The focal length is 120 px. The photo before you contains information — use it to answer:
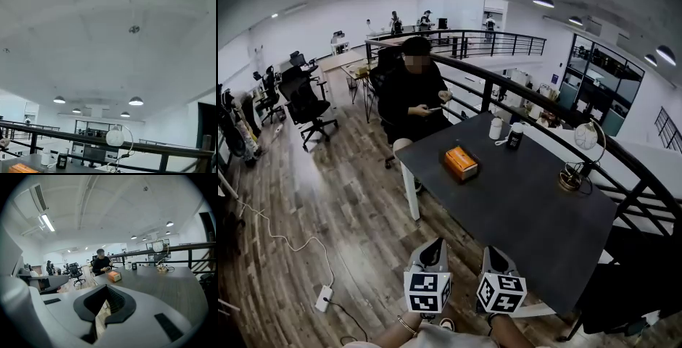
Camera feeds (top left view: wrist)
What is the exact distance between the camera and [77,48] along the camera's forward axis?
360.0cm

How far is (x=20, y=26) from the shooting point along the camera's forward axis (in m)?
2.54

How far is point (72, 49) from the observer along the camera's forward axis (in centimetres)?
360.7

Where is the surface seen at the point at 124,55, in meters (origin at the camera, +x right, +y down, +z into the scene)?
(0.490, -0.900, 3.851)

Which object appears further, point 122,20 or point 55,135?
point 122,20

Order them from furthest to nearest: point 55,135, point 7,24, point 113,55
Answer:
point 113,55 > point 7,24 > point 55,135

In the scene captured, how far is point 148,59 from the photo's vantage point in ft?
12.77

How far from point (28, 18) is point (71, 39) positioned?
1243 millimetres

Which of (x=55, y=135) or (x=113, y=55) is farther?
(x=113, y=55)

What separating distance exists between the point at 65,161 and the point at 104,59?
3.57 m

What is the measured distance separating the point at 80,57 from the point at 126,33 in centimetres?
155.3

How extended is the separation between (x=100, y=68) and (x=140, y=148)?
361.7cm

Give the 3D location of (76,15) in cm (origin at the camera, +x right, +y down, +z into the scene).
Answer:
(-57.7, -167.0, 271.2)

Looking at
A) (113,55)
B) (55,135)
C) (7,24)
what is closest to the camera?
(55,135)

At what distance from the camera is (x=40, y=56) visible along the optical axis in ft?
11.80

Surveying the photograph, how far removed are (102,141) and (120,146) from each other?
0.24 metres

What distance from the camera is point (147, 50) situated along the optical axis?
3.61 metres

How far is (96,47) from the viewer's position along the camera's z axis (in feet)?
11.88

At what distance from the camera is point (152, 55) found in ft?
12.24

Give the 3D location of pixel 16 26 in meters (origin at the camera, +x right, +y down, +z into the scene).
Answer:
(-2.131, -1.762, 2.496)

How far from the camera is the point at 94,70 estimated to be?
174.92 inches

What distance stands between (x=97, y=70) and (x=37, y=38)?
223.2cm
